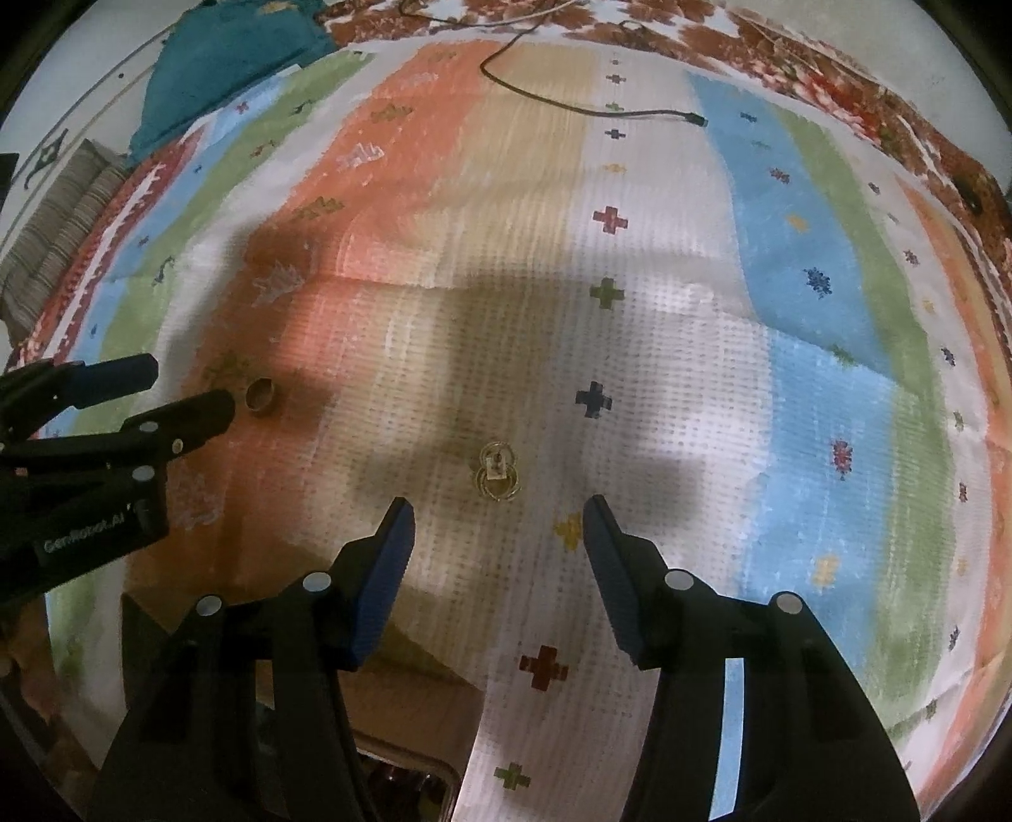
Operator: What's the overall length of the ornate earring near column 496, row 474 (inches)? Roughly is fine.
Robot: 1 inch.
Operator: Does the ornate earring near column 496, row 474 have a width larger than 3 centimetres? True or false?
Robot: False.
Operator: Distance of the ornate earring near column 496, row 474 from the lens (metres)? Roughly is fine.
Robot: 0.16 metres.
